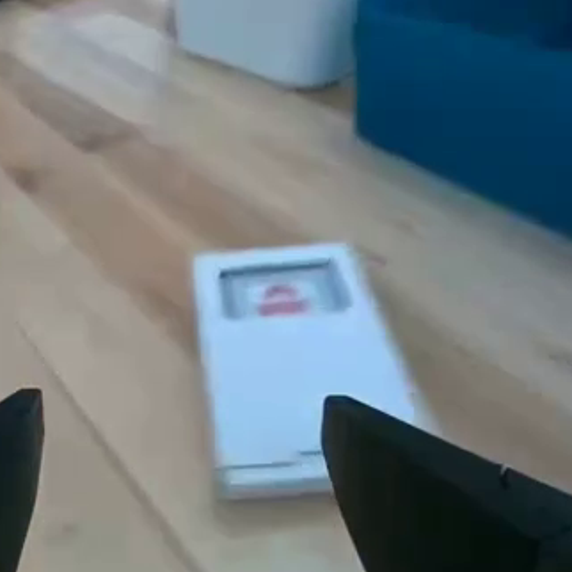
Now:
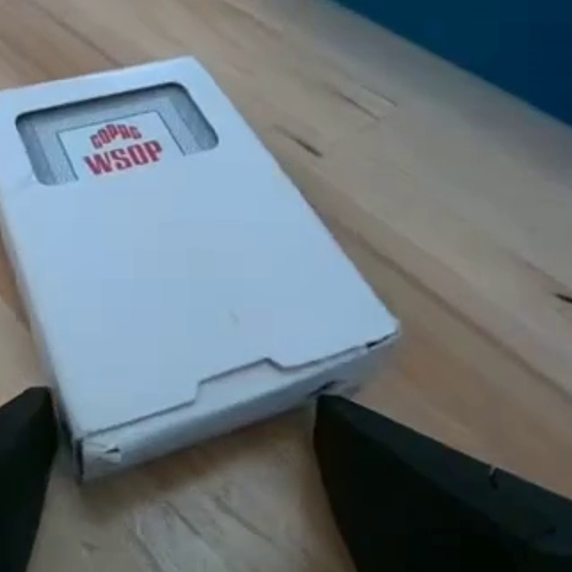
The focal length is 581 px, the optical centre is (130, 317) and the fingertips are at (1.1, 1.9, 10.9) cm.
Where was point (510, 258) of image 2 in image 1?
[524, 332]
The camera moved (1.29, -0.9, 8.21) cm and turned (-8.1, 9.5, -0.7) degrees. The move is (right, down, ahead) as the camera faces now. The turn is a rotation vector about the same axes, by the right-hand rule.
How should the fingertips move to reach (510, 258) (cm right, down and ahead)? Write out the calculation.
In image 1: (524, 332)
Lens distortion: small
Corrected for the turn = (524, 332) rotated by (8.1, -9.5, 0.7) degrees = (398, 256)
Parallax in x = 398 − 510 = -112 px
Pixels from centre = 398 − 130 = 268 px
Depth = (focal length × move right − pixels from centre × move ahead) / parallax = (581 × 1.29 − 268 × 8.21) / (-112) = (749.49 − 2200.28) / (-112) = -1450.79 / (-112) = 13.0 cm
Right of the camera = (x − centre x) × depth / focal length = (510 − 130) × 13.0 / 581 = 8.5 cm
Down from the camera = (y − centre y) × depth / focal length = (258 − 317) × 13.0 / 581 = -1.3 cm
From the fingertips = (right, down, depth) − fingertips = (8.5, -1.3, 13.0) − (1.1, 1.9, 10.9) = (7.4, -3.2, 2.1) cm
Between the fingers? no
